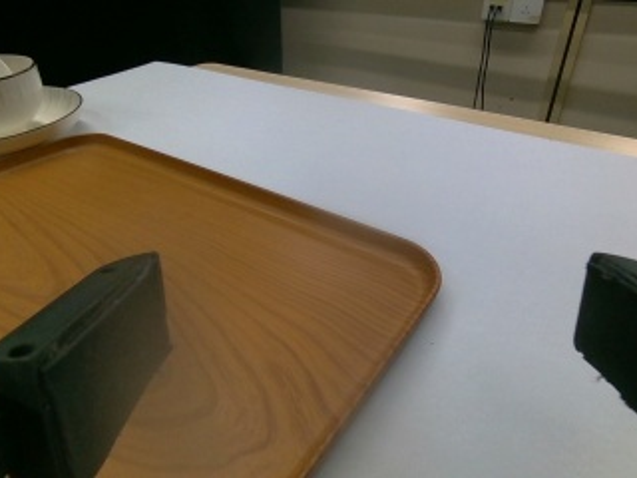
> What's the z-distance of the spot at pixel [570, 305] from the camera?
22.2 cm
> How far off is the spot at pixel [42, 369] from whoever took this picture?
5.7 cm
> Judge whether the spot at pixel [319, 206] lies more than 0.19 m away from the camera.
Yep
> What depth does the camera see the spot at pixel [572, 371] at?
18.9 cm
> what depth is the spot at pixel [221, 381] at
19.3 cm
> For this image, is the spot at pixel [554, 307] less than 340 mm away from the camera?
Yep
